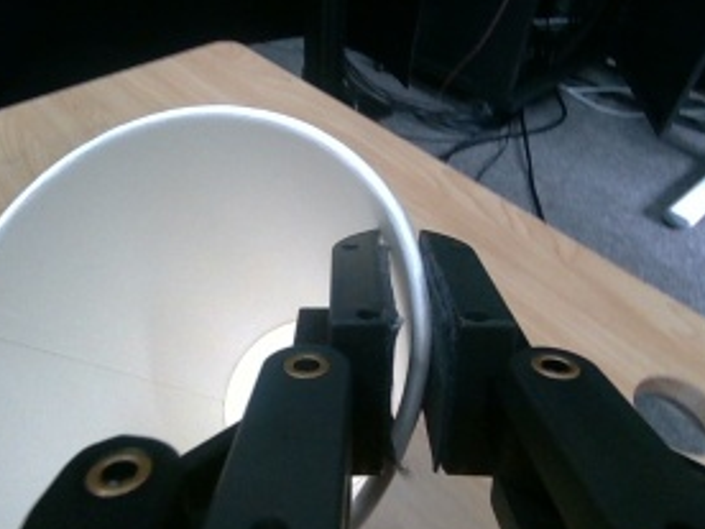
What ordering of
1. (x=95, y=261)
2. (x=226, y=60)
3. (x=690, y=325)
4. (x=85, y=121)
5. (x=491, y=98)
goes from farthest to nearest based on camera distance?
(x=491, y=98), (x=226, y=60), (x=85, y=121), (x=690, y=325), (x=95, y=261)

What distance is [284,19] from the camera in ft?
4.912

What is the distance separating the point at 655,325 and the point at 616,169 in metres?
1.348

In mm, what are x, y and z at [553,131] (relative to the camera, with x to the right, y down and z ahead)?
(607, -404, 1687)

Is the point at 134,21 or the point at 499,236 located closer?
the point at 499,236

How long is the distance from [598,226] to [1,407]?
1.457m

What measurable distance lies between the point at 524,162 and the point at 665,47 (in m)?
0.471

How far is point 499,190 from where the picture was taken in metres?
1.454

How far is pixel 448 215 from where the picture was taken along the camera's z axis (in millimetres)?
425

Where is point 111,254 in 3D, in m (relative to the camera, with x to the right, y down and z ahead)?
(-0.046, -0.002, 0.104)

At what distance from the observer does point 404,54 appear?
62.06 inches

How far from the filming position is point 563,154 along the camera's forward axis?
1.599 meters

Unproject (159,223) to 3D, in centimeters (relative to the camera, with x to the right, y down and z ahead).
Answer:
(-3.8, -0.8, 10.7)

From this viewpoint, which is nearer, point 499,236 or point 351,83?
point 499,236

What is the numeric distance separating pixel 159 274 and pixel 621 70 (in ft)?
6.426

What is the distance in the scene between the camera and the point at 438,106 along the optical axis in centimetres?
163.5

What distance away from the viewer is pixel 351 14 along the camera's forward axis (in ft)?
5.189

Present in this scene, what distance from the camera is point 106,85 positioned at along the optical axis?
530mm

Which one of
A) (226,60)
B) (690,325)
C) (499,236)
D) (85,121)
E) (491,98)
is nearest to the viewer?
(690,325)

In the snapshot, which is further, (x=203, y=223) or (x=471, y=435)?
(x=203, y=223)

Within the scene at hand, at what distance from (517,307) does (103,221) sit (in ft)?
1.004

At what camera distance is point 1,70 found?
1.092 meters

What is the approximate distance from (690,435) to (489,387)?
0.309 metres
